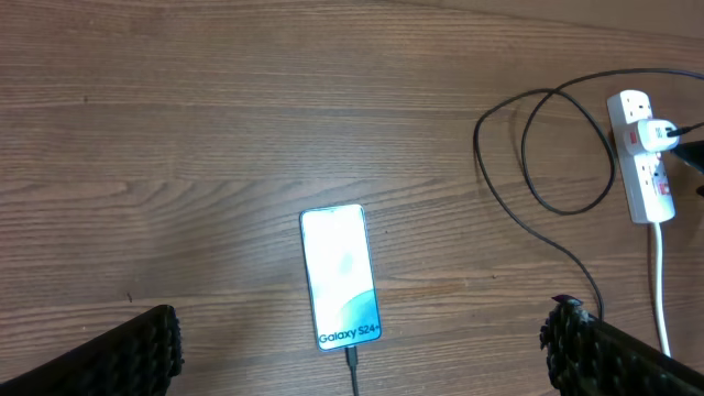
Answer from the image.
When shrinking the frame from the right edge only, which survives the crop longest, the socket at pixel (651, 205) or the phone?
the phone
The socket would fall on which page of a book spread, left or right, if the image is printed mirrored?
left
